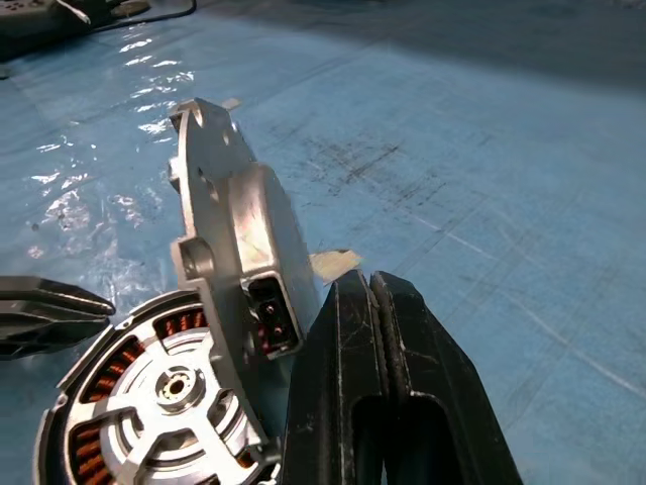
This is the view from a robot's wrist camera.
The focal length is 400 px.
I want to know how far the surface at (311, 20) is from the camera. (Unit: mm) about 579 mm
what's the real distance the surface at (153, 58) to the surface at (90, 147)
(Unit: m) about 0.248 m
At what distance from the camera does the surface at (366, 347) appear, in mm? about 69 mm
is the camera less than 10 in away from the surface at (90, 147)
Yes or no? no
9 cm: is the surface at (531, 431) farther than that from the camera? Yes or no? yes
